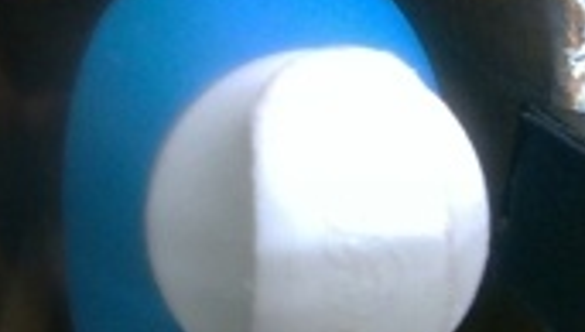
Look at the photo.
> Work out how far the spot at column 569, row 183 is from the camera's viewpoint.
From the lens, the spot at column 569, row 183 is about 87 mm away.
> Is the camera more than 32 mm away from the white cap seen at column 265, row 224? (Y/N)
Y
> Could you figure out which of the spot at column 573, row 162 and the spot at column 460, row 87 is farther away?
Comparing the spot at column 573, row 162 with the spot at column 460, row 87, the object at greater depth is the spot at column 460, row 87.
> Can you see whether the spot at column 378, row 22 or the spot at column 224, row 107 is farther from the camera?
Depth comparison of the spot at column 378, row 22 and the spot at column 224, row 107: the farther is the spot at column 378, row 22.
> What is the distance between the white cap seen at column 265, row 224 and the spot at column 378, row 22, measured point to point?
A string stretched from the white cap seen at column 265, row 224 to the spot at column 378, row 22 would measure 36 mm.
